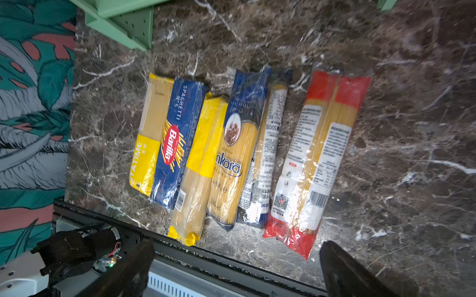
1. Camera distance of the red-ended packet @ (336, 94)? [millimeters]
~256 millimeters
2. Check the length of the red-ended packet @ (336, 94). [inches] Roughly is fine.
~11 inches
